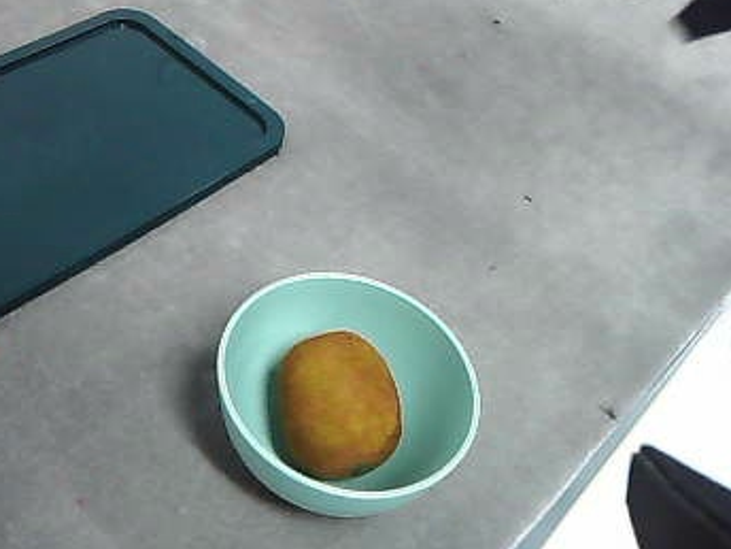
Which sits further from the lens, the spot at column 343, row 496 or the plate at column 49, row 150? The plate at column 49, row 150 lies farther out.
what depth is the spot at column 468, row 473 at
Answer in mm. Close to 486 mm.
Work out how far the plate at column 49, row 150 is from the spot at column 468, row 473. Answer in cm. roughly 29.5 cm
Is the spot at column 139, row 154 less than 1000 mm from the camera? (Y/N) Y.
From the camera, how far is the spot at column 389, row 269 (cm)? About 56.1 cm from the camera.
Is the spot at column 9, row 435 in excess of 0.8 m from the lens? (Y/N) N.
